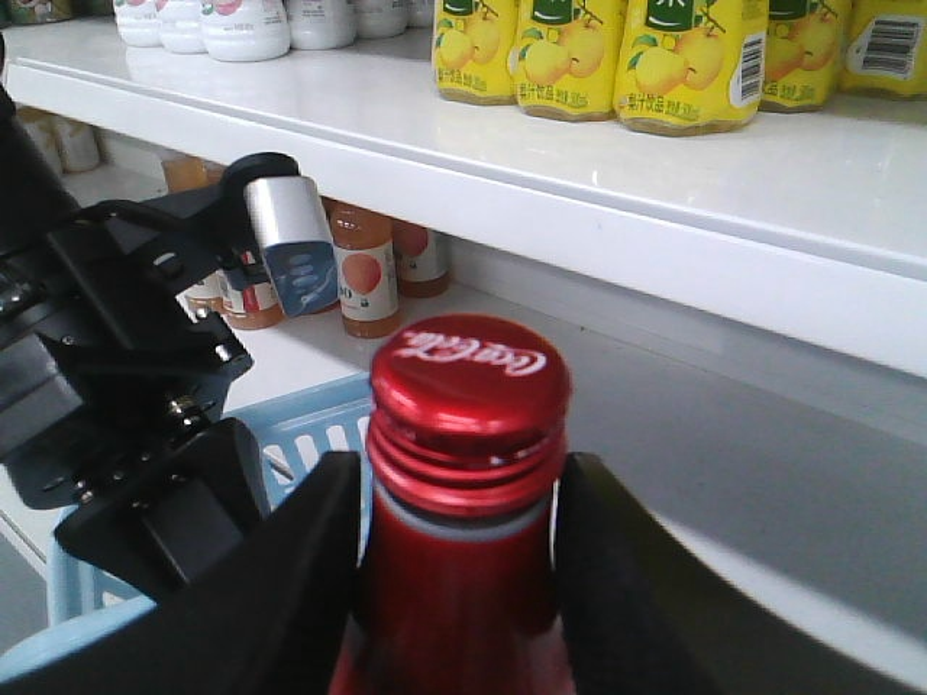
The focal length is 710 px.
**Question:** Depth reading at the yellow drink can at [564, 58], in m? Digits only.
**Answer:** 0.359

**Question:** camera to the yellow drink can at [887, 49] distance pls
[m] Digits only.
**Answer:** 0.386

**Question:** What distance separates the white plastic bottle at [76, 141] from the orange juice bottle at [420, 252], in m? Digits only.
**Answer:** 0.813

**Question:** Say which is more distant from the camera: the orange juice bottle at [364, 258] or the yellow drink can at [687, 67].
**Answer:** orange juice bottle

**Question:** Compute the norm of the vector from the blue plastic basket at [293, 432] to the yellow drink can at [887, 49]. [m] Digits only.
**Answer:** 0.379

